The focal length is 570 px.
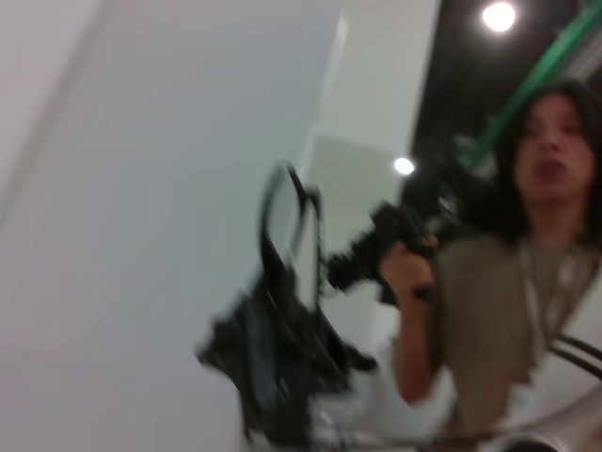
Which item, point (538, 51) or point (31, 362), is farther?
point (538, 51)

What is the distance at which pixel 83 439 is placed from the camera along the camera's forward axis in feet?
2.232

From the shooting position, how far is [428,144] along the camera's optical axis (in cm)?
458.3

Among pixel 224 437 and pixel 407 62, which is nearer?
pixel 224 437

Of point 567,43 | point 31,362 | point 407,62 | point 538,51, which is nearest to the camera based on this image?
point 31,362

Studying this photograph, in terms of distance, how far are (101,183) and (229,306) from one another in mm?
252

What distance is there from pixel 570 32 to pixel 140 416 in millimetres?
2763

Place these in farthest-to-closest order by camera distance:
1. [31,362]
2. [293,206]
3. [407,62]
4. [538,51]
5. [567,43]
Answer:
[538,51], [567,43], [407,62], [293,206], [31,362]

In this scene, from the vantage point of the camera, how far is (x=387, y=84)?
2122mm

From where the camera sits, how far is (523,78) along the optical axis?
361.1 centimetres

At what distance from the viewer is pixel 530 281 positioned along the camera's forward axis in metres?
0.936

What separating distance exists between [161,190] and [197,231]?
8.0cm

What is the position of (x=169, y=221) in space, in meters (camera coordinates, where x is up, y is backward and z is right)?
(0.009, -0.795, -0.173)

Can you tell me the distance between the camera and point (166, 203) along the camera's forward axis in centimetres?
80.4

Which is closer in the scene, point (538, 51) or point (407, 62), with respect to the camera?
point (407, 62)

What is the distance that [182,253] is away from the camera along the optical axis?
0.780 metres

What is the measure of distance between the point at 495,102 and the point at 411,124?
209.5 centimetres

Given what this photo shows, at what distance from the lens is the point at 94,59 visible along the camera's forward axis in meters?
0.879

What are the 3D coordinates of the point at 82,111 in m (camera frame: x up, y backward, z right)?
(0.171, -0.843, -0.310)

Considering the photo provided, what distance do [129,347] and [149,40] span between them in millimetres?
481

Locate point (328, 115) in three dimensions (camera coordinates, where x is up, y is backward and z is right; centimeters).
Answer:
(40.6, -205.4, 12.1)

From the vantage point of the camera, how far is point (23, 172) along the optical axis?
794 millimetres

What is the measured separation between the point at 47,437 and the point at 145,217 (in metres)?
0.296
